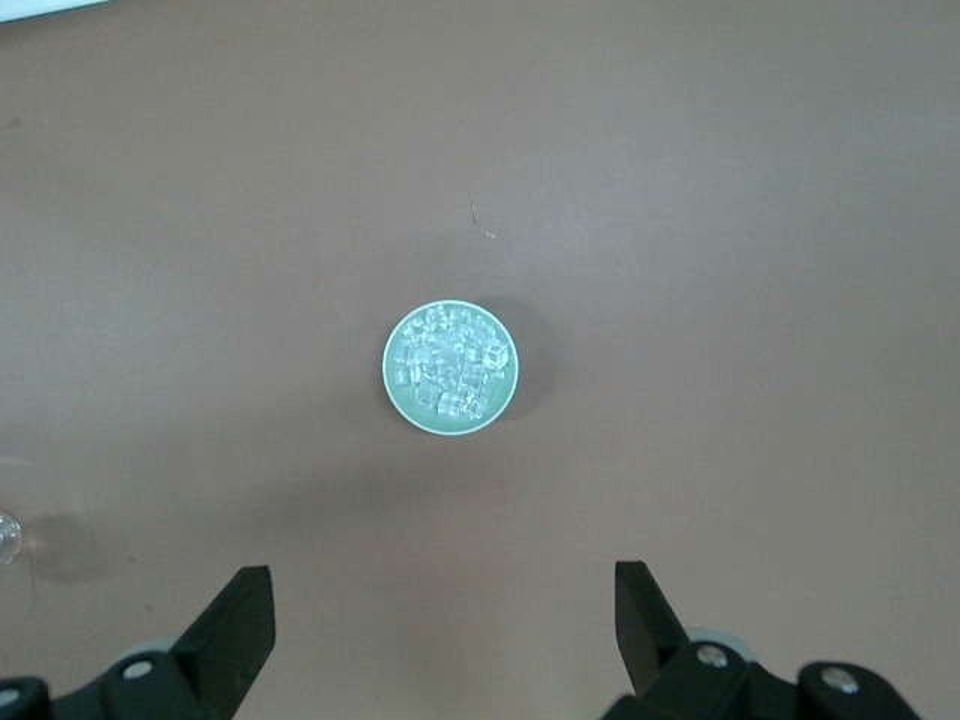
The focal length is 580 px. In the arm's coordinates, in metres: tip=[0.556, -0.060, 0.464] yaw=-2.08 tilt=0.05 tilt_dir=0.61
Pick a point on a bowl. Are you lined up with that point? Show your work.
Bowl: at (452, 368)
Spot straight below the gripper: (487, 380)
Error right in the image ≈ -0.036 m
Error up in the image ≈ 0.013 m
Image right, in the arm's axes = (cos(yaw), sin(yaw)) = (cos(-2.08), sin(-2.08)) = (-0.487, -0.873)
Image up, in the arm's axes = (-sin(yaw), cos(yaw)) = (0.873, -0.487)
Move = error right × image right + error up × image up = -0.036 × (-0.487, -0.873) + 0.013 × (0.873, -0.487) = (0.029, 0.025) m
Goal = tip + move = (0.556, -0.060) + (0.029, 0.025) = (0.585, -0.035) m
Distance to move = √(0.029² + 0.025²) = 0.038 m
Lined up (within 0.02 m)? 0.038 ≥ 0.02, so no
